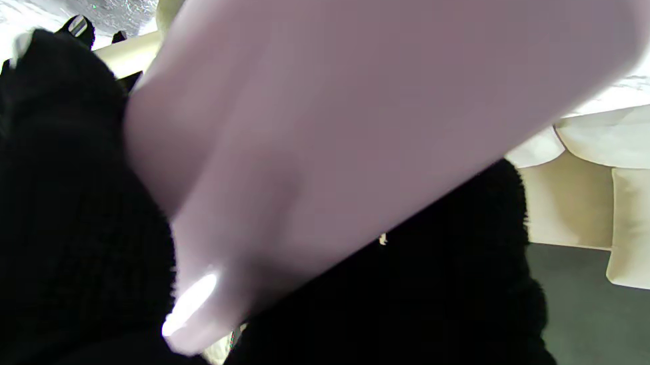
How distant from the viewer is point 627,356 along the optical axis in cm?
42.0

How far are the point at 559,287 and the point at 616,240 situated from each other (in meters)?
0.092

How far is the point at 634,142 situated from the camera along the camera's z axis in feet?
1.461

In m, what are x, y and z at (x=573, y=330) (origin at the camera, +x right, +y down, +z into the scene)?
(0.322, 0.192, 0.462)

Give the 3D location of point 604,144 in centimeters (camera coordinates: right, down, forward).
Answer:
(36.5, -5.0, 46.9)

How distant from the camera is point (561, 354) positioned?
18.27 inches

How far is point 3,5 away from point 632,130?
70.5 centimetres

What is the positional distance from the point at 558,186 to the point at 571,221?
53mm

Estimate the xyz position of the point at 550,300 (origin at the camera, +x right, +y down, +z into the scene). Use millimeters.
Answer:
(307, 160, 487)

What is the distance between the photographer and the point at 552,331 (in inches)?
18.76

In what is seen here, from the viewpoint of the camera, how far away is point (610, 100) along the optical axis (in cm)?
33.2

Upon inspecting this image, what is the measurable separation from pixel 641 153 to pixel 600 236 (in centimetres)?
11.3

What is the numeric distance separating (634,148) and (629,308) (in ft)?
0.642

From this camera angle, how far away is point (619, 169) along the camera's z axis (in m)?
0.464

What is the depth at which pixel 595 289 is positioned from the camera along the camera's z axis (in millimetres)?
456

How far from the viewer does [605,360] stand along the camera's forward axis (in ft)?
1.420

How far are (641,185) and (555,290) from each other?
0.556ft

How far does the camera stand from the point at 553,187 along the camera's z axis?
0.517 m
